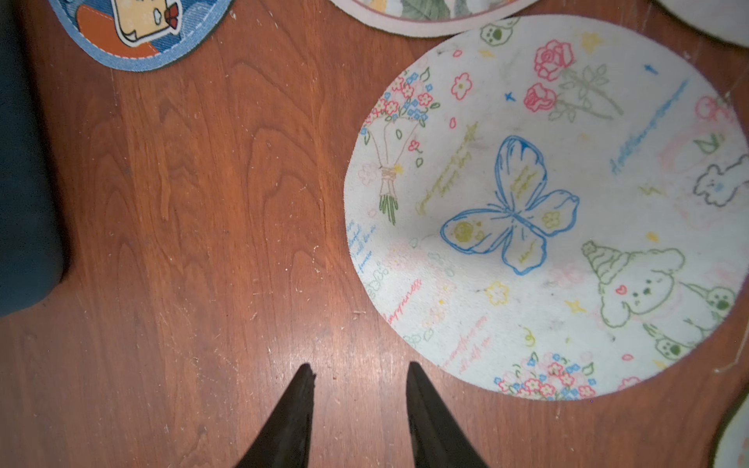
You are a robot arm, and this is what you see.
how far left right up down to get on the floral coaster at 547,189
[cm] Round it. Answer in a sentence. To line the gripper up with the floral coaster at 547,189, it should move 9 cm to the right and 5 cm up.
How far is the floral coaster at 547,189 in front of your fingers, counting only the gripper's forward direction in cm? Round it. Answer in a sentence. In the pointing direction, the distance still to close between the jaws and the floral coaster at 547,189 is 6 cm.
